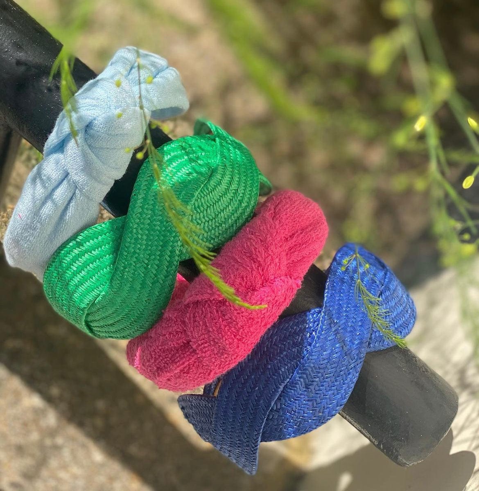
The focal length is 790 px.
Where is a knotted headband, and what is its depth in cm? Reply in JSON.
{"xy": [300, 363], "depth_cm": 45.4}
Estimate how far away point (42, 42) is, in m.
0.460
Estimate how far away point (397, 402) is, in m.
0.480
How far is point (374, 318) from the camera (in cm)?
46.9
